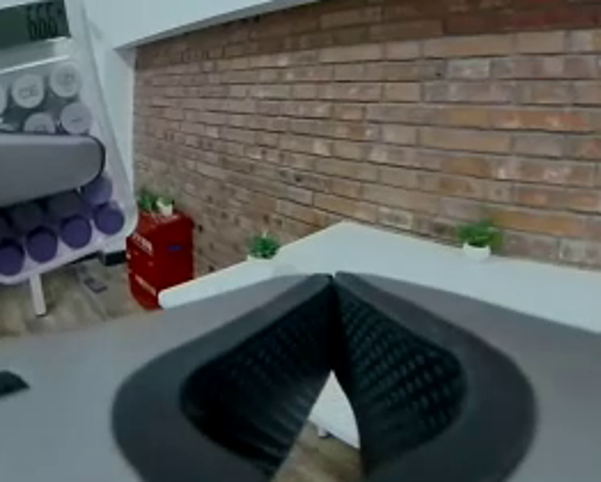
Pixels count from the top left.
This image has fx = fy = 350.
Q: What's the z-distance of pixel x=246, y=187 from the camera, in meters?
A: 1.357
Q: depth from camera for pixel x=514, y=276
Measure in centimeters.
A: 69.6
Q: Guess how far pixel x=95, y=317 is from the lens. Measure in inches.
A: 70.1
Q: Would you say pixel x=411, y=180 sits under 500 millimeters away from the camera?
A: nope
